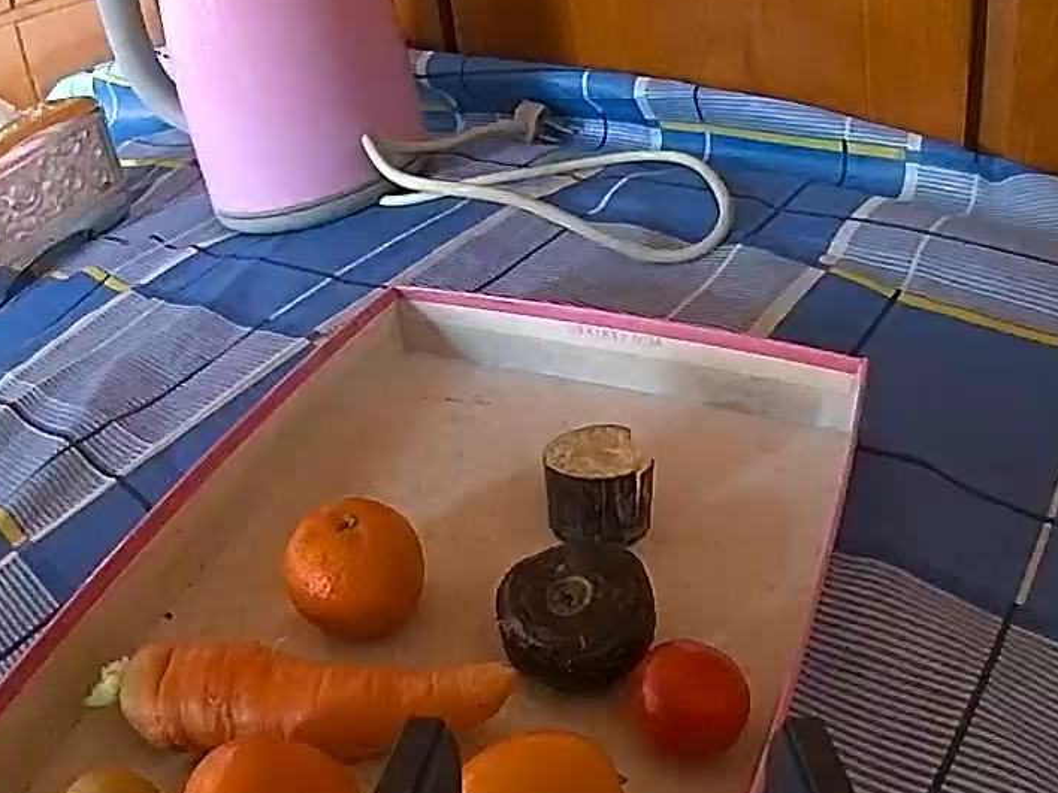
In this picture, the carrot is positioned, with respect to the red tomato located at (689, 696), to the left.
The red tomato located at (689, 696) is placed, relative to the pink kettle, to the right in this shot.
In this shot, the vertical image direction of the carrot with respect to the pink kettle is down.
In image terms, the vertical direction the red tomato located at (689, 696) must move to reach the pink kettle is up.
